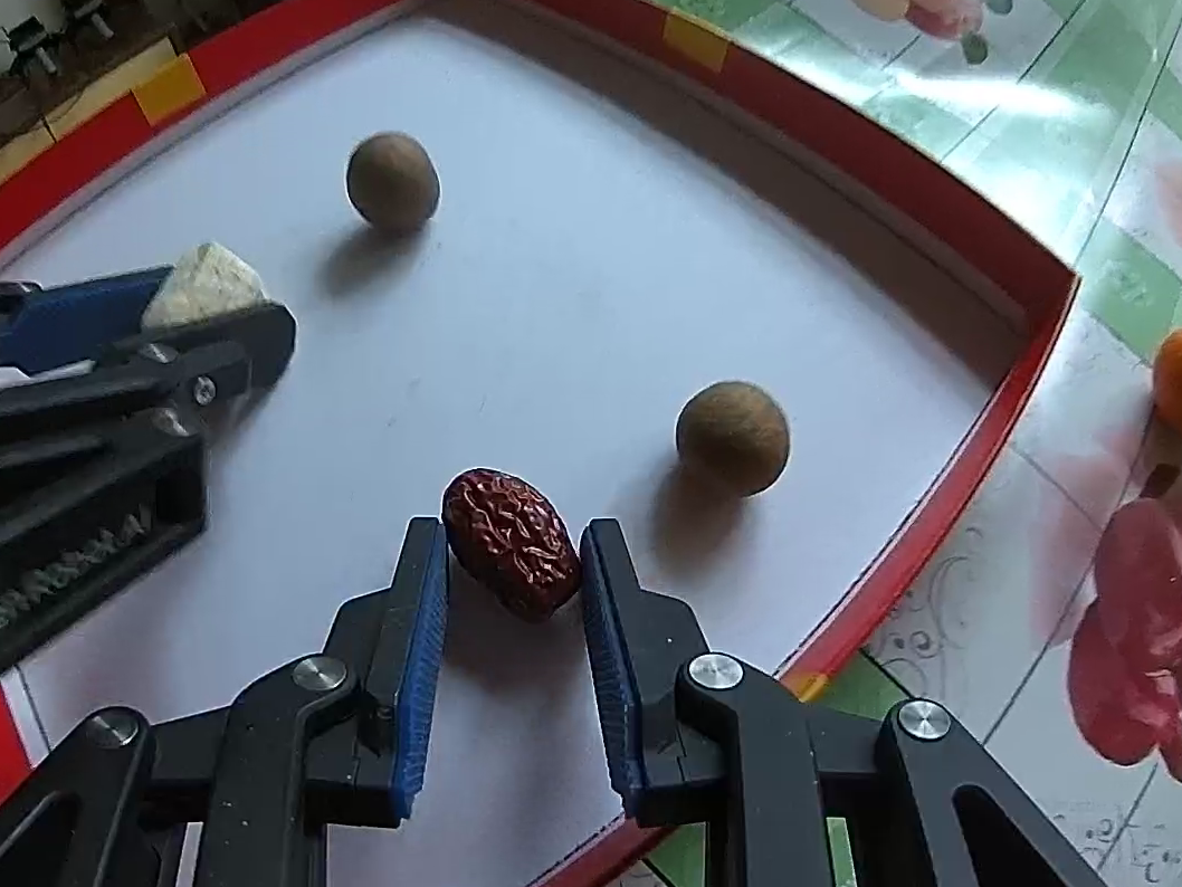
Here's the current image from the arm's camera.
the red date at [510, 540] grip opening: 2 centimeters
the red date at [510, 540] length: 3 centimeters
